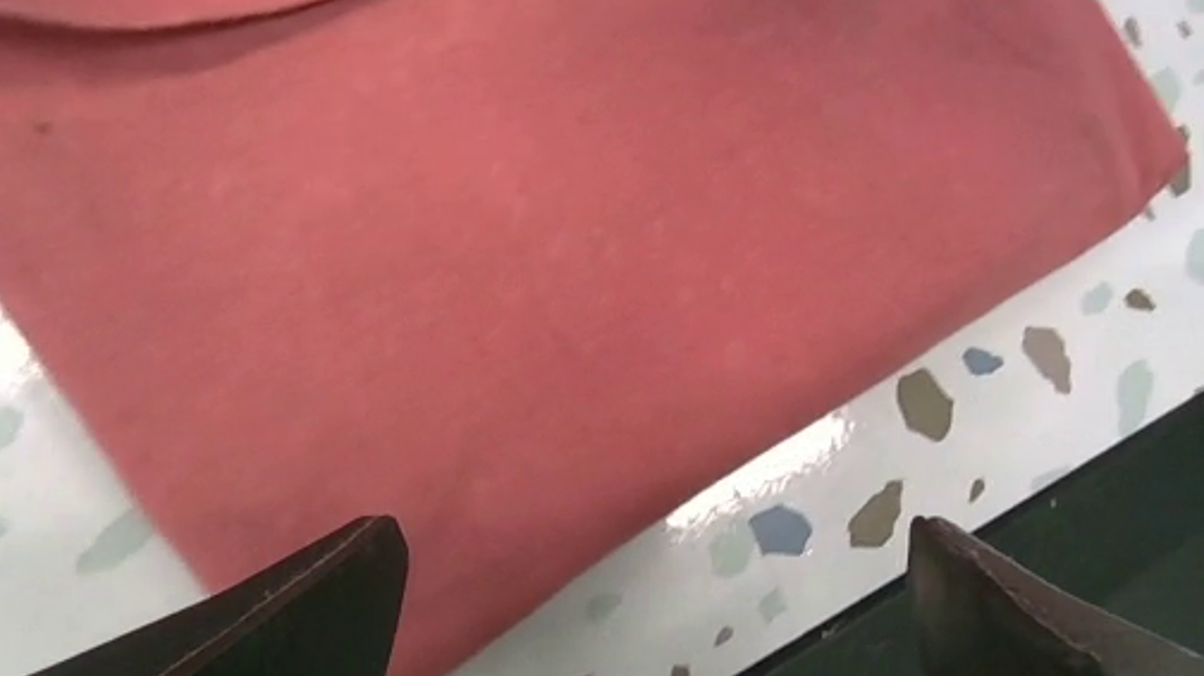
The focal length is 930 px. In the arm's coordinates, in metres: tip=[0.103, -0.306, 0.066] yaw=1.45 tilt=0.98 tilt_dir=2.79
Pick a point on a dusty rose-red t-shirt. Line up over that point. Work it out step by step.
Dusty rose-red t-shirt: at (457, 170)
Going straight down, the gripper lands at: (591, 533)
Offset right in the image ≈ -0.029 m
Offset up in the image ≈ 0.071 m
Image right, in the arm's axes = (cos(yaw), sin(yaw)) = (cos(1.45), sin(1.45)) = (0.121, 0.993)
Image up, in the arm's axes = (-sin(yaw), cos(yaw)) = (-0.993, 0.121)
Move = offset right × image right + offset up × image up = -0.029 × (0.121, 0.993) + 0.071 × (-0.993, 0.121) = (-0.074, -0.020) m
New position = tip + move = (0.103, -0.306) + (-0.074, -0.020) = (0.029, -0.326) m
Length of the move = √((-0.074)² + (-0.020)²) = 0.077 m
Already lined up (within 0.02 m)? 0.077 ≥ 0.02, so no
